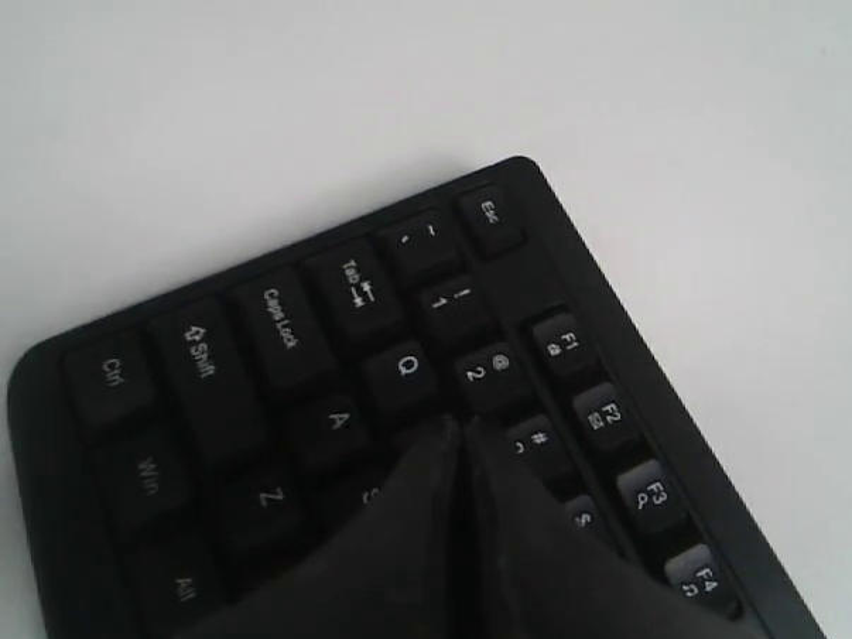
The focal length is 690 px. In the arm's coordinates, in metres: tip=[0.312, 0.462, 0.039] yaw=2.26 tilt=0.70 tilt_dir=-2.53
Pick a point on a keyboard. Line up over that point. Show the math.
Keyboard: pixel (205, 430)
Spot straight below the gripper: (440, 522)
Error right in the picture ~ -0.051 m
Error up in the picture ~ 0.018 m
Picture right, in the arm's axes = (cos(yaw), sin(yaw)) = (cos(2.26), sin(2.26)) = (-0.636, 0.772)
Picture up, in the arm's axes = (-sin(yaw), cos(yaw)) = (-0.772, -0.636)
Move = error right * picture right + error up * picture up = -0.051 * (-0.636, 0.772) + 0.018 * (-0.772, -0.636) = (0.019, -0.051) m
New position = tip + move = (0.312, 0.462) + (0.019, -0.051) = (0.331, 0.411) m
Distance to move = sqrt(0.019**2 + (-0.051)**2) = 0.054 m
Lined up to begin with (within 0.02 m)? 0.054 >= 0.02, so no
